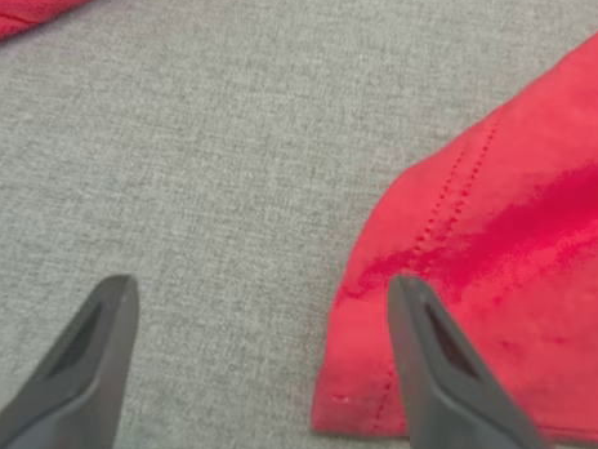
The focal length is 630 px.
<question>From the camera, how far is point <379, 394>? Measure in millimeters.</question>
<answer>124</answer>
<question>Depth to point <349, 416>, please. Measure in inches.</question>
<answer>5.0</answer>
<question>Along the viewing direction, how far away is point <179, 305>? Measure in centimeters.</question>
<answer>14.5</answer>
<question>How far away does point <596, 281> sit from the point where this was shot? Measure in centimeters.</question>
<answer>14.0</answer>
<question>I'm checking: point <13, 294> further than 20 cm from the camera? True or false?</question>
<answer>False</answer>
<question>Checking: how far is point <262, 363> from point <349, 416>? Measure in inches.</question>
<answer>0.9</answer>
